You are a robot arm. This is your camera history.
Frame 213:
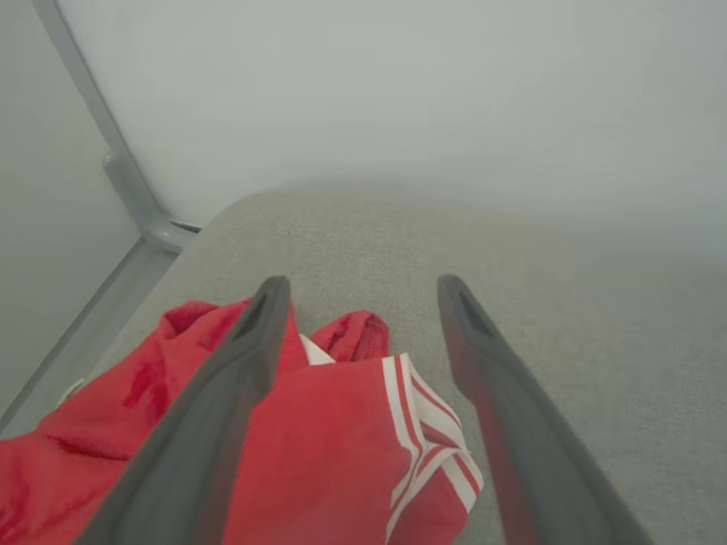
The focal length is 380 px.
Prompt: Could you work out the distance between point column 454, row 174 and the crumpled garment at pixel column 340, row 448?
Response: 40.0 cm

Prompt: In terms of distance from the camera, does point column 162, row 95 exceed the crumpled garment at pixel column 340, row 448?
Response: Yes

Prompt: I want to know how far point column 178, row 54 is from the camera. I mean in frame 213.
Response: 49.4 cm

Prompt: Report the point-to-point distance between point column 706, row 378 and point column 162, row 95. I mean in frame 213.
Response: 71.4 cm

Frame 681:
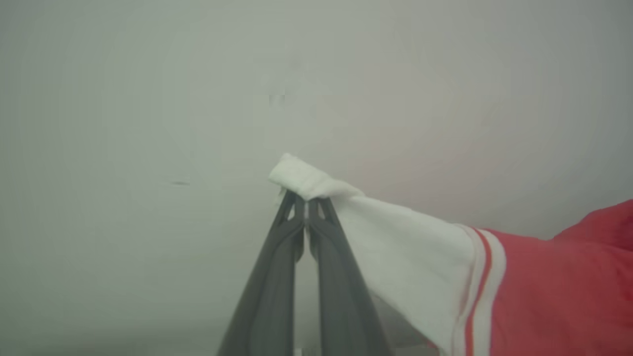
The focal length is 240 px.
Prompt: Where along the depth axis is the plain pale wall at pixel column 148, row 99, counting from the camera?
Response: 23.6 cm

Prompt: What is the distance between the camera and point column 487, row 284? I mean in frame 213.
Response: 30.6 cm

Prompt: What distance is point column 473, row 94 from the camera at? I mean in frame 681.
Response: 25.5 cm

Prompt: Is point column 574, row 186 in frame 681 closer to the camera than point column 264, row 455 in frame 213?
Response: No

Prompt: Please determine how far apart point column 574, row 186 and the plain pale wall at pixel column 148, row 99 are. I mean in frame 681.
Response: 53.8 cm

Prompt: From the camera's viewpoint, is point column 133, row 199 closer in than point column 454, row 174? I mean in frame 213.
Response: No

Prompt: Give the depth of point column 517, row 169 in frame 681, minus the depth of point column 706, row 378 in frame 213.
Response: 4.7 cm

